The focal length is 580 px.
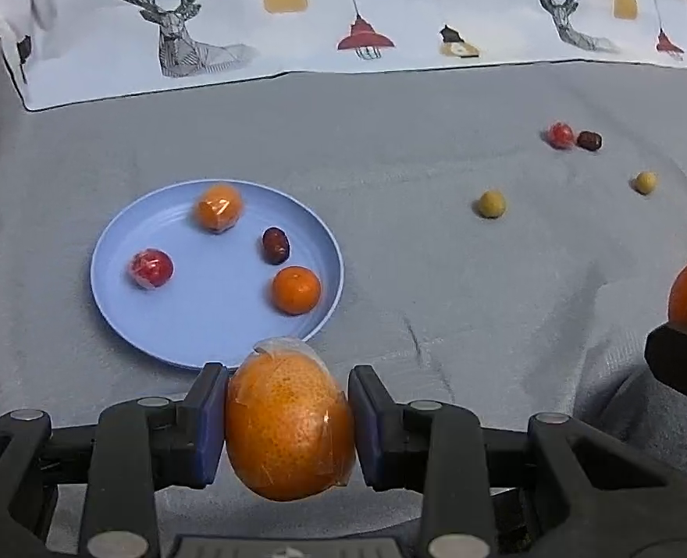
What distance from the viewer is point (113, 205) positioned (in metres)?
0.498

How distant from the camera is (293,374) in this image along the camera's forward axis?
0.426 ft

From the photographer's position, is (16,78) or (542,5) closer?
(16,78)

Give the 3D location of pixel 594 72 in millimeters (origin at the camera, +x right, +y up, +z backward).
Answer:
(384, 301, -778)

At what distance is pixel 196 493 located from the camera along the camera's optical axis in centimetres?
35.0

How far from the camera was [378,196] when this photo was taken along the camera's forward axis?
1.798 ft

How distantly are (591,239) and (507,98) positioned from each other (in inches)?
9.72

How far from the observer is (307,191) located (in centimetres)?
54.2

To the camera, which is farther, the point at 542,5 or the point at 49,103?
the point at 542,5

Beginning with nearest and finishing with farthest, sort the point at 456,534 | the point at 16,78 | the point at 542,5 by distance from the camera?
1. the point at 456,534
2. the point at 16,78
3. the point at 542,5

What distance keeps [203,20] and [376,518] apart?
618 millimetres

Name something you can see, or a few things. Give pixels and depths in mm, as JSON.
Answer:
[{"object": "grey sheet", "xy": [465, 286], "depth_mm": 484}]

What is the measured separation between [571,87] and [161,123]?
0.549 metres

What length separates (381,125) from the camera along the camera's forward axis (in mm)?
624

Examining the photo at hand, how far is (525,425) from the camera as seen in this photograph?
1.303 ft

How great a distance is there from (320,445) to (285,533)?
0.264 m

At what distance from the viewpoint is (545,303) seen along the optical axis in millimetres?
478

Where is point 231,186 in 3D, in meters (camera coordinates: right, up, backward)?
(-0.097, 0.080, -0.492)
